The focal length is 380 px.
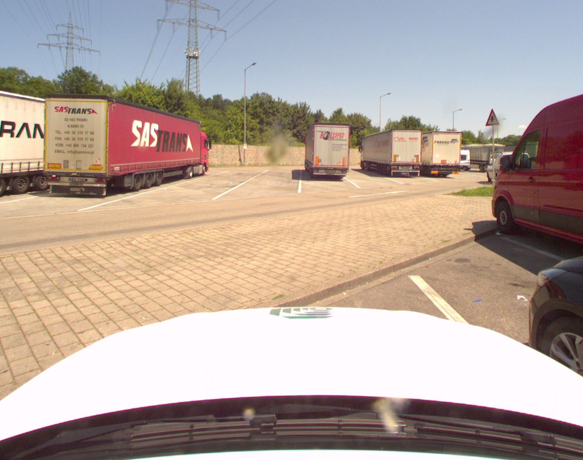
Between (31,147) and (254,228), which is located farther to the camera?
(31,147)

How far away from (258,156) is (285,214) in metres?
41.3

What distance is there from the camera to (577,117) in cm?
555

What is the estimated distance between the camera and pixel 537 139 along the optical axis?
6526mm

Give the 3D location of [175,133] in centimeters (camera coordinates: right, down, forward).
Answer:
(-693, -568, 2233)

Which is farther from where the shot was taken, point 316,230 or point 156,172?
point 156,172

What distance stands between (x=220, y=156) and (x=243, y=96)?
1349 centimetres

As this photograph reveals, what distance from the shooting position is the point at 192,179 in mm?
26105

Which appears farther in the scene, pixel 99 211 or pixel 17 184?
pixel 17 184

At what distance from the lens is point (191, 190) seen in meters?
18.8

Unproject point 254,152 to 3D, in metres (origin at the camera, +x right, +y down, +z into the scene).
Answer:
(-4.87, -10.02, 49.44)

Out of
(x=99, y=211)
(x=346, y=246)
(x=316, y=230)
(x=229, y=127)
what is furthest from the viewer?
(x=229, y=127)

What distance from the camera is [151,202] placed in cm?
1465

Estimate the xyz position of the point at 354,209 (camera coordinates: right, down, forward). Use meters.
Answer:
(1.75, -0.56, 10.78)

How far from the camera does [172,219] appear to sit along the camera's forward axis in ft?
33.4

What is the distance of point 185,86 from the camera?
4622cm

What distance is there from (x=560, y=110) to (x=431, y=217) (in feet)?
12.9

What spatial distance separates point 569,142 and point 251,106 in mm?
52427

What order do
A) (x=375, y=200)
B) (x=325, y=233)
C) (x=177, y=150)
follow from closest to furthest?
1. (x=325, y=233)
2. (x=375, y=200)
3. (x=177, y=150)

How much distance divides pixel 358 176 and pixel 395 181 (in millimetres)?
5508

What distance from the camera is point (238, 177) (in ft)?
93.4

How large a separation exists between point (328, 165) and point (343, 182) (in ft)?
5.25

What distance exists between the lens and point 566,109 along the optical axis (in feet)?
19.1
